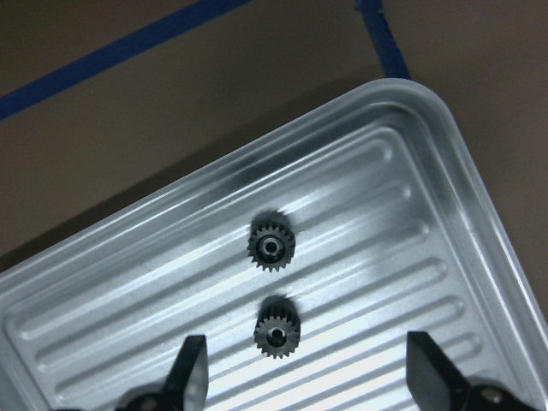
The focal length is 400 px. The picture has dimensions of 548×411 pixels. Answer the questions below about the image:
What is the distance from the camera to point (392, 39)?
176mm

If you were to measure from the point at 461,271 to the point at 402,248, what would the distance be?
0.029m

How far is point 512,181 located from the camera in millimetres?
180

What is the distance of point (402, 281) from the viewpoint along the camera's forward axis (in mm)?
187

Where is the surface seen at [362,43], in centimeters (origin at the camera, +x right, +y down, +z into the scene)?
(3.9, -7.2, 17.7)

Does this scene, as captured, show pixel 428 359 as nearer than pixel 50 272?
Yes

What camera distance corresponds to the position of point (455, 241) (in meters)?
0.183

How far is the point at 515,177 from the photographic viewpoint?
17.9 centimetres

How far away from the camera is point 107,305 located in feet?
0.651

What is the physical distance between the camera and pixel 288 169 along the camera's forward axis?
184 mm

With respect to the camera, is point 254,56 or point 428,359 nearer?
point 428,359

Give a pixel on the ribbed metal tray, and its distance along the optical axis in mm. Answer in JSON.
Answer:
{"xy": [402, 163], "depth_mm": 180}

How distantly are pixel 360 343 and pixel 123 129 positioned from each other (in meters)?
0.153

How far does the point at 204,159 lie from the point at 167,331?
8.7 centimetres

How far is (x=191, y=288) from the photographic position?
0.638ft

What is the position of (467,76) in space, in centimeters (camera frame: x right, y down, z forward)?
(8.5, -5.7, 17.6)

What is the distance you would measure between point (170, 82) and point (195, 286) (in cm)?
9.7

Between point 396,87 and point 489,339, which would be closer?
point 396,87
